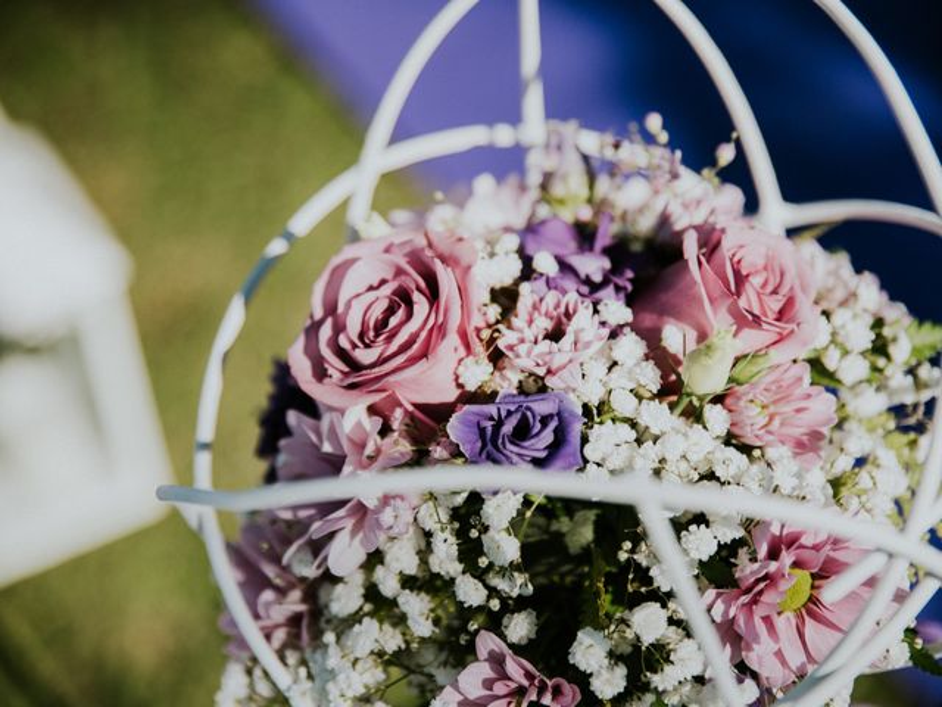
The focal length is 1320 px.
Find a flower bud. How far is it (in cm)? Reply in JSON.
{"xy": [710, 364], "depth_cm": 37.9}
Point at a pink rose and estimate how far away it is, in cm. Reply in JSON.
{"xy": [389, 323], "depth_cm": 39.9}
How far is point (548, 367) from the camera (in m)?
0.401
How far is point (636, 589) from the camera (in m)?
0.402
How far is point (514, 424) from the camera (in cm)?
38.3
